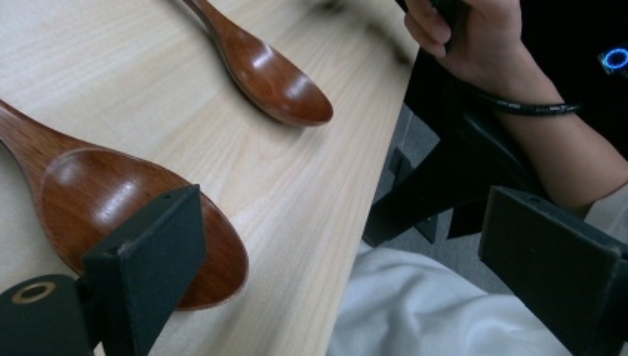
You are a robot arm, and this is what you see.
How far off is the point at (304, 279) from whoever took this picture?
Answer: 5.7 inches
The point at (331, 258) is how far from the camera?
Answer: 6.2 inches
Which is the closer of the two, the point at (187, 91) or the point at (536, 107)?
Answer: The point at (187, 91)
How far back from the lens is the point at (205, 279)?
Answer: 3.7 inches
Does the point at (326, 91) lie beyond 3.9 inches of the camera? Yes or no?
Answer: Yes
How far does the point at (71, 31) lie from the point of view of this shot?
Answer: 4.8 inches
